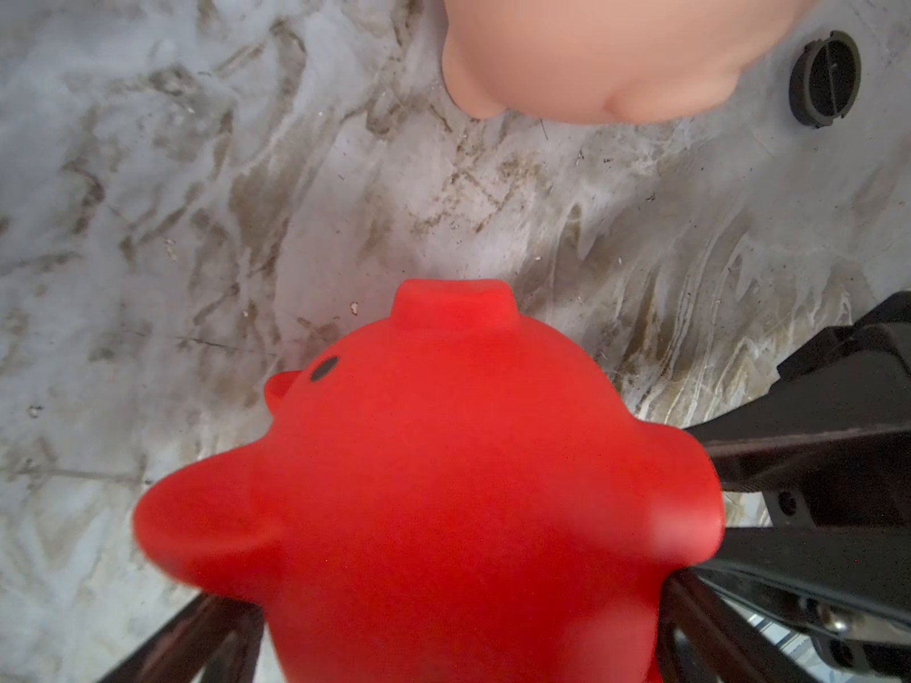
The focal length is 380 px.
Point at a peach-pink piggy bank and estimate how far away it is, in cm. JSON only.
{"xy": [565, 60], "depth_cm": 8.5}
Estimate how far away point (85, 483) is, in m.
0.128
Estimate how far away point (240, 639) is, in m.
0.077
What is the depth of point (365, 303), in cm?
14.2
